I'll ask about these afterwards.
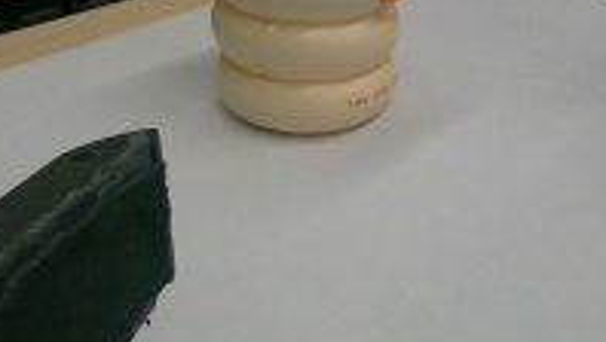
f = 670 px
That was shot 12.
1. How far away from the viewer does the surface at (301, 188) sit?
approx. 331 mm
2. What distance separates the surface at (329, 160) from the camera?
approx. 350 mm
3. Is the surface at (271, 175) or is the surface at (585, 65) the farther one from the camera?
the surface at (585, 65)
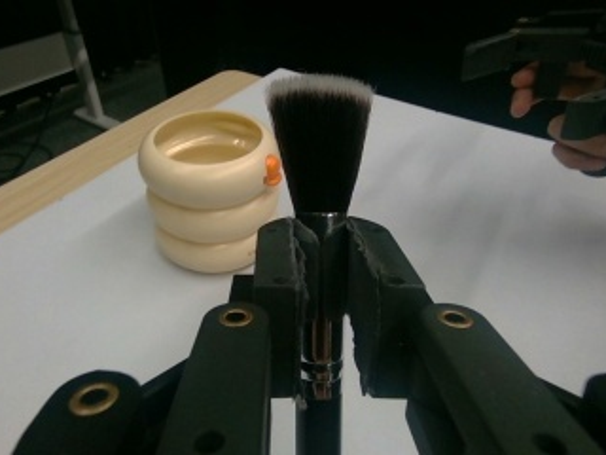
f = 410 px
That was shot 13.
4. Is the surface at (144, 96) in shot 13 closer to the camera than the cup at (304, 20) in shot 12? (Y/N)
N
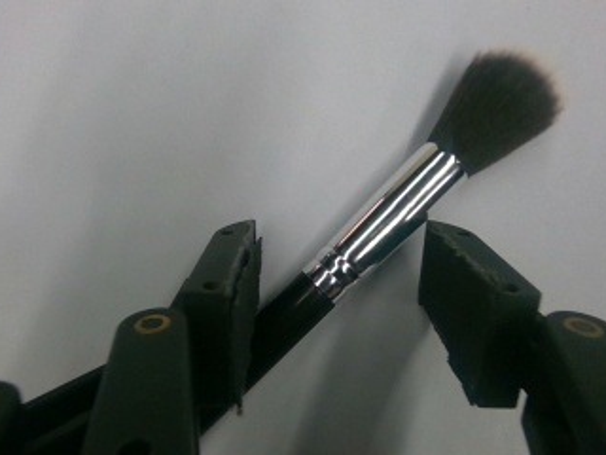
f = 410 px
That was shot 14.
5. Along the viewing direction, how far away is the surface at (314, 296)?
approx. 108 mm
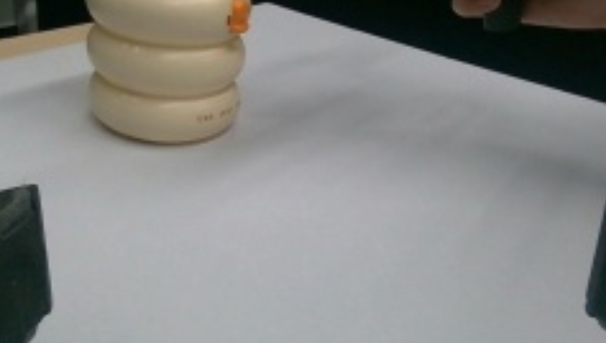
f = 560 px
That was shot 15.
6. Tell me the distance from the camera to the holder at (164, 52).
approx. 324 mm
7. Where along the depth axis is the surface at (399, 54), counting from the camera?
approx. 613 mm
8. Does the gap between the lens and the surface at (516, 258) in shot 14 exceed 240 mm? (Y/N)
N
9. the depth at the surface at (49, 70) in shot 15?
approx. 428 mm
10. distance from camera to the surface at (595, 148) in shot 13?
approx. 296 mm
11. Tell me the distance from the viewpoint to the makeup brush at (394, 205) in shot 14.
approx. 94 mm
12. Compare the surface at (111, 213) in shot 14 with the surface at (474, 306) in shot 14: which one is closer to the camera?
the surface at (474, 306) in shot 14
